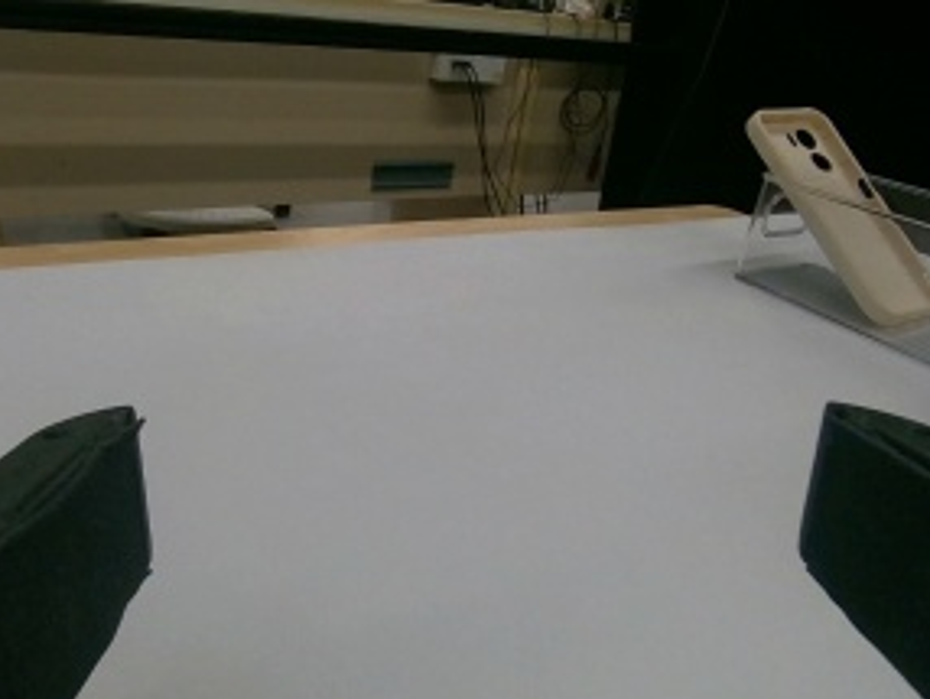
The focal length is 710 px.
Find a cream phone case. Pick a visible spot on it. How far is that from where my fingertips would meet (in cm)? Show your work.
Where the fingertips would meet: pixel (458, 436), depth ≈ 11.4 cm
Cream phone case: pixel (791, 134), depth ≈ 50.5 cm
Ahead = object depth - fingertip depth = 50.5 - 11.4 = 39.1 cm
Right of the fingertips ≈ 27.4 cm
Down from the fingertips ≈ -19.2 cm
Distance = √(ahead² + right² + down²) = √(39.1² + 27.4² + (-19.2)²) = 51.5 cm
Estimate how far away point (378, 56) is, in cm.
148.7
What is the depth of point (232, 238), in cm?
53.5
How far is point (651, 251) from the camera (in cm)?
53.8
